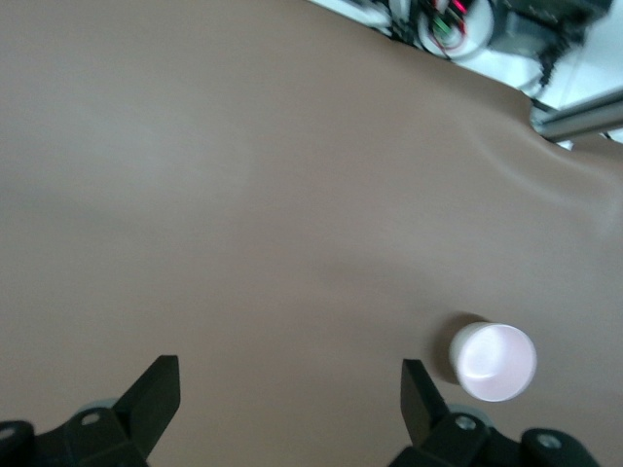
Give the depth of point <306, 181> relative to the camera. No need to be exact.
About 0.56 metres.

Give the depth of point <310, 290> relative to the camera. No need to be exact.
About 0.57 metres.

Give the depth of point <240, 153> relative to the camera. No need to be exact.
About 0.55 metres.

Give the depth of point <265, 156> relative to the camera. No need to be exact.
About 0.55 metres.

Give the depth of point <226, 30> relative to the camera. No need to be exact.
About 0.53 metres.

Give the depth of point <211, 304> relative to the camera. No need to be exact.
About 0.56 metres.

